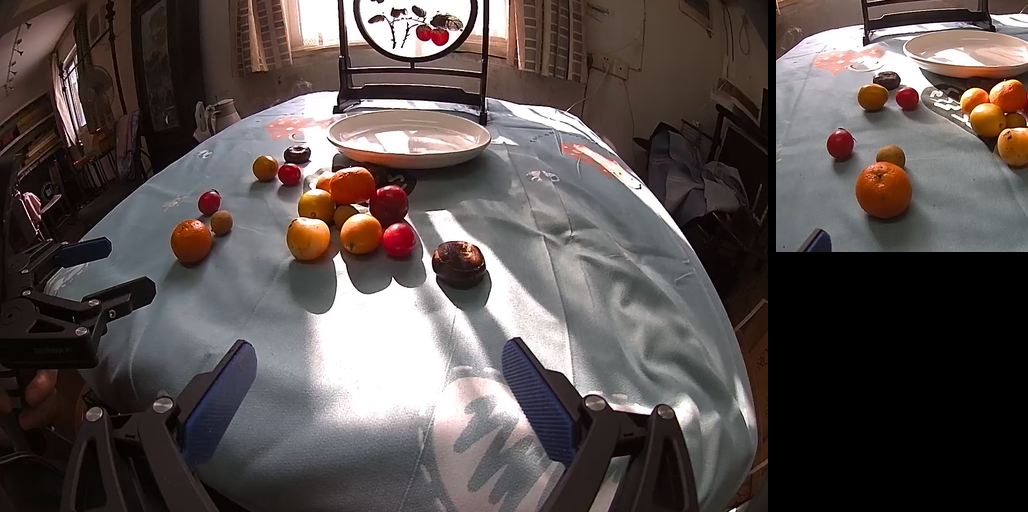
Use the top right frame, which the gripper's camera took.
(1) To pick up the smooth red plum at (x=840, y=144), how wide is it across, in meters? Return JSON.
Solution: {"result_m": 0.031}
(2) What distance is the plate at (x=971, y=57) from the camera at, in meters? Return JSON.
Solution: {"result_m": 0.450}
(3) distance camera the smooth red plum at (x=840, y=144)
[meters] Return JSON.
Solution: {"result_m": 0.249}
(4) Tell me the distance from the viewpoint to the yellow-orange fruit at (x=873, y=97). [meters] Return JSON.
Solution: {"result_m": 0.317}
